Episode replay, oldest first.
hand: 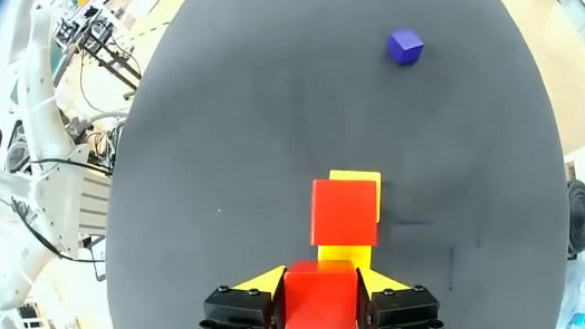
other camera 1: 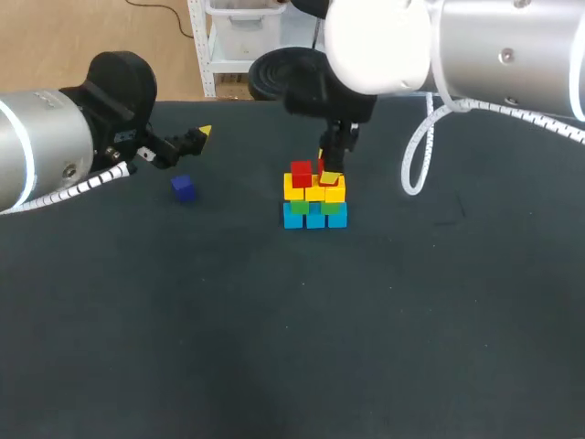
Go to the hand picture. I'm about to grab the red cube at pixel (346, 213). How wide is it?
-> 3.0 cm
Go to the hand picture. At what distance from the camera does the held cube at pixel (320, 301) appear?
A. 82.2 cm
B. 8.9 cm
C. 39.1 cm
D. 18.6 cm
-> B. 8.9 cm
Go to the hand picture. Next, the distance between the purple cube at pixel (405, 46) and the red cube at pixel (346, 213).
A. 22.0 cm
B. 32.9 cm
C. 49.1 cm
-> A. 22.0 cm
